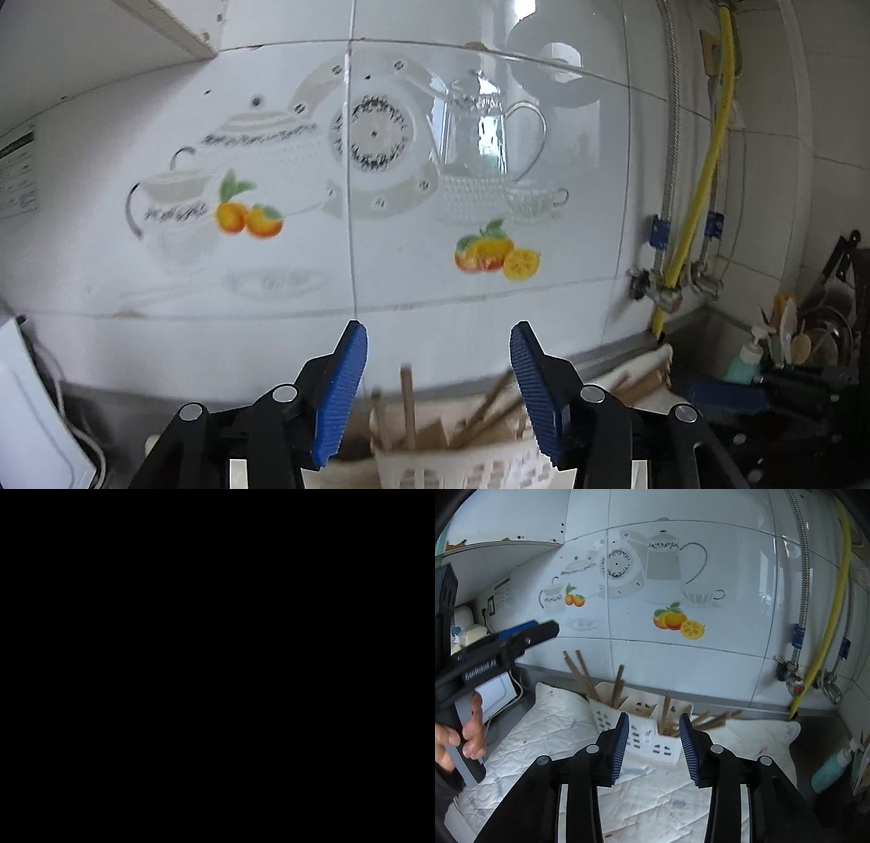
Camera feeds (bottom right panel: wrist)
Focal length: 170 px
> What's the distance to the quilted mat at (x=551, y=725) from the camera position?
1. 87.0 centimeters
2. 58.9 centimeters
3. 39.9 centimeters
3
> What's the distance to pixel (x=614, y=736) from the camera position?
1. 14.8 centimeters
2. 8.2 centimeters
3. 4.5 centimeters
2
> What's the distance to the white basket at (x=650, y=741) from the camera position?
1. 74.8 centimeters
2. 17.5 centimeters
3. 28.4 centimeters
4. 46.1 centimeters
3
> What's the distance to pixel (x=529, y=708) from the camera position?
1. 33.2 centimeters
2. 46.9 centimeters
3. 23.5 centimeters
2
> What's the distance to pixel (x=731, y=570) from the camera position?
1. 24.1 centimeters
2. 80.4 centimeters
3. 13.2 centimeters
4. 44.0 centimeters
1
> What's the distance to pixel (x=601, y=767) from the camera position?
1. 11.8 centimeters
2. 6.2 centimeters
2
